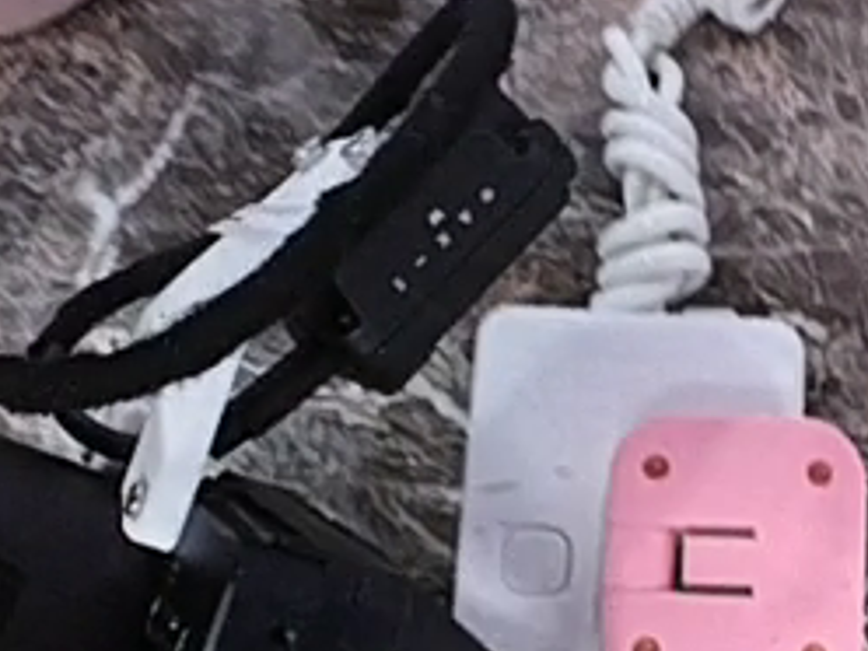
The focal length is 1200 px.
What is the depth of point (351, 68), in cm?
34.3
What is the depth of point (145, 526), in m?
0.163
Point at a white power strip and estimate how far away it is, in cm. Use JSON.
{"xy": [575, 379], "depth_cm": 28.2}
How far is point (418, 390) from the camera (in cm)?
31.6
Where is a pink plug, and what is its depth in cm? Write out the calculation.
Position in the image: (736, 512)
Edges: (603, 565), (866, 565)
Span in the image = 866 - 603 = 263 px
Actual span ~ 5.7 cm
Depth = focal length * actual span / span in the image = 1200 * 5.7 / 263 = 26.0 cm
